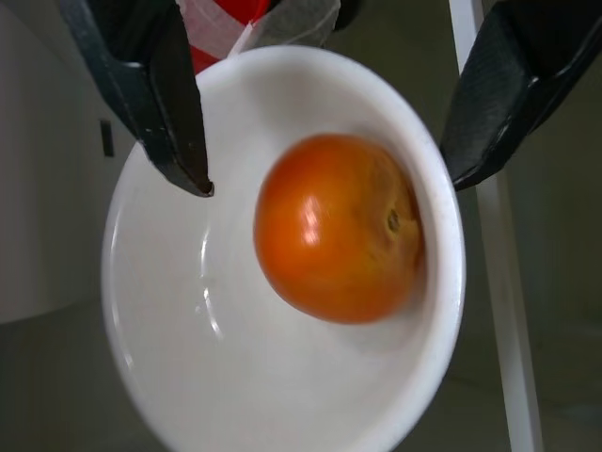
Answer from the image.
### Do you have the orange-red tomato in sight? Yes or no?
Yes.

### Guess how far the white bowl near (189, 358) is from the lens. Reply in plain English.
164mm or so.

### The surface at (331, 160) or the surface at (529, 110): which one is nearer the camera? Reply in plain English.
That would be the surface at (529, 110).

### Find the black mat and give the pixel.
No black mat in view, so I can't say.

